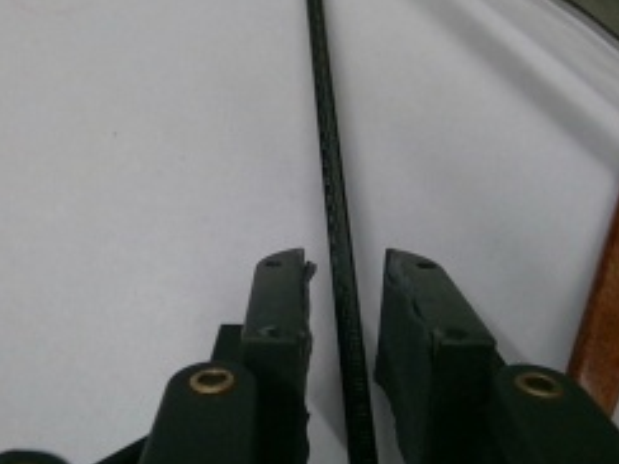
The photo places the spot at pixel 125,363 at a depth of 11.9 centimeters.
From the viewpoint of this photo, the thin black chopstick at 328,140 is 13.8 centimeters away.
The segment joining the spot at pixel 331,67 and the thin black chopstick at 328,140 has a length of 2.3 centimeters.
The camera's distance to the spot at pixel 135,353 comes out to 11.9 centimeters.
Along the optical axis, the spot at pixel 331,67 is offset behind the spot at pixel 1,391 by 3.2 centimeters.
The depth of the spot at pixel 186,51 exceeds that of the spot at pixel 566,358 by 2.9 centimeters.
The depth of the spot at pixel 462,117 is 14.1 centimeters.
